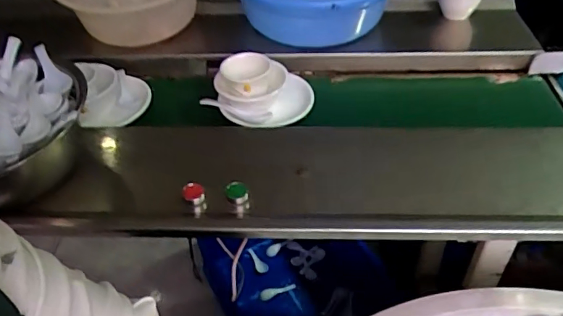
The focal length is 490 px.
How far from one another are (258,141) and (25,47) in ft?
1.113

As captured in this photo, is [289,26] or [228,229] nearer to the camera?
[228,229]

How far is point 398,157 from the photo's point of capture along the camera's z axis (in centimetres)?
62.5

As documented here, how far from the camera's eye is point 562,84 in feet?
2.690

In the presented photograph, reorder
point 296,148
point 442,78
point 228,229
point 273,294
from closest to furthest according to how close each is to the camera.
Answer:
1. point 228,229
2. point 296,148
3. point 442,78
4. point 273,294

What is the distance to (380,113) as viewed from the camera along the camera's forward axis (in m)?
0.854

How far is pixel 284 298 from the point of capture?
1.471 meters

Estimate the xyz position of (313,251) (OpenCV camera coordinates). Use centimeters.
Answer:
(10.2, 30.0, 156.4)

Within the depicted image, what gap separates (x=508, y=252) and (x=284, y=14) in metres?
0.538

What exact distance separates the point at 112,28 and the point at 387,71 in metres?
0.479

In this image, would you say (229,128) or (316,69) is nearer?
(229,128)

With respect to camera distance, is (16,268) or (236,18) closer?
(16,268)

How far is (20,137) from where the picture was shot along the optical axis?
0.537m

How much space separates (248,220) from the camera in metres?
0.546

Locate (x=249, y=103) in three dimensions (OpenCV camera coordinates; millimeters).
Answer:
(-48, -82, 737)

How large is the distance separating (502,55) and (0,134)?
75.6 cm

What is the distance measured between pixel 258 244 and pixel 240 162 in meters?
1.012

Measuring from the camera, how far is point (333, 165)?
24.56 inches

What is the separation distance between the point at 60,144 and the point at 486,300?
59.2 cm

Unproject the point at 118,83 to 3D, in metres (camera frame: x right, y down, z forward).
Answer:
(-0.267, -0.122, 0.798)

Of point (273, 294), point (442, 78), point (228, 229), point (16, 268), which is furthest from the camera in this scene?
point (273, 294)

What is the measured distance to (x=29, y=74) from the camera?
0.647 metres

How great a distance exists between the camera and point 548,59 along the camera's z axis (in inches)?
31.78
